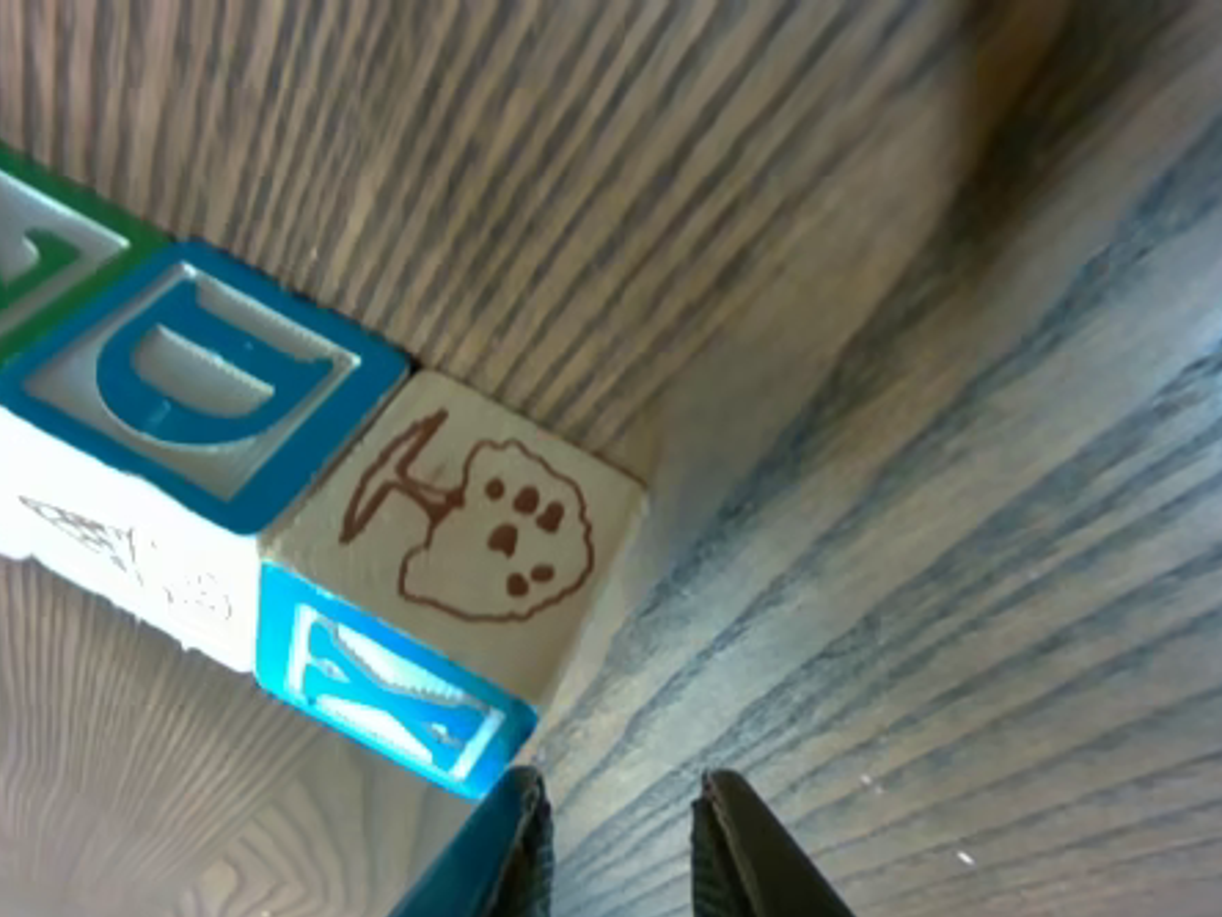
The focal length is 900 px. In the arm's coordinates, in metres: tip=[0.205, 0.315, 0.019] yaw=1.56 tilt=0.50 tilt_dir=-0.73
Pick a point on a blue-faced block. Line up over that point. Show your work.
Blue-faced block: pixel (205, 386)
Spot straight below the gripper: (695, 612)
Offset right in the picture: about -0.048 m
Offset up in the picture: about 0.035 m
Picture right, in the arm's axes = (cos(yaw), sin(yaw)) = (cos(1.56), sin(1.56)) = (0.011, 1.000)
Picture up, in the arm's axes = (-sin(yaw), cos(yaw)) = (-1.000, 0.011)
Move = offset right * picture right + offset up * picture up = -0.048 * (0.011, 1.000) + 0.035 * (-1.000, 0.011) = (-0.036, -0.048) m
New position = tip + move = (0.205, 0.315) + (-0.036, -0.048) = (0.169, 0.267) m
Distance to move = sqrt((-0.036)^2 + (-0.048)^2) = 0.060 m
Lined up before the move (within 0.02 m)? 0.060 >= 0.02, so no
